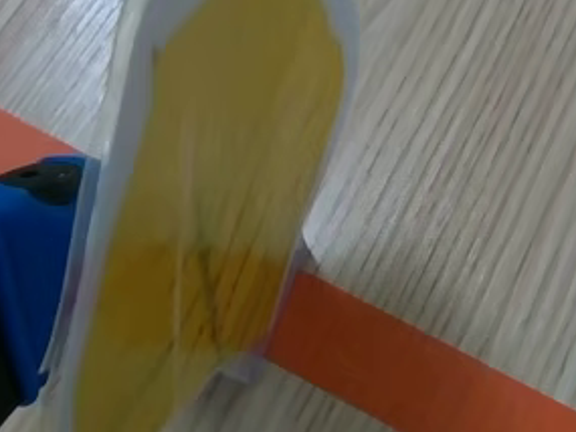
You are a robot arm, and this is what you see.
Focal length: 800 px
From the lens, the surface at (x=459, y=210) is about seventeen centimetres away.
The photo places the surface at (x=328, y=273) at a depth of eighteen centimetres.
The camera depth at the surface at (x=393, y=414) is seventeen centimetres.
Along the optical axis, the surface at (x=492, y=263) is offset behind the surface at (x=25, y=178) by seven centimetres.
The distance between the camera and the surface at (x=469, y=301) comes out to seventeen centimetres.
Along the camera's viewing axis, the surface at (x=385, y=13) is nineteen centimetres out.
